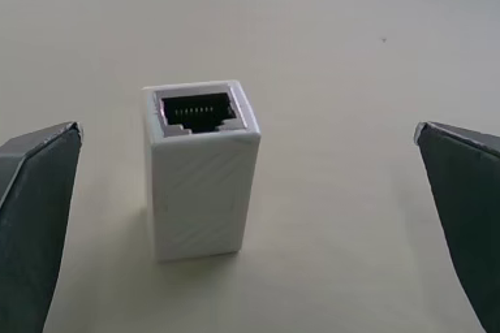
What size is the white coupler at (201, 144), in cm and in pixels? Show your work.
True span ≈ 4.0 cm
Edge pixels: (197, 83), (210, 256)
Span in pixels = √((210 - 197)² + (256 - 83)²) = 173 px
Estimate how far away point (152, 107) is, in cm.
10.5
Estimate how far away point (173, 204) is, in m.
0.107
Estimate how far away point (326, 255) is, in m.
0.120
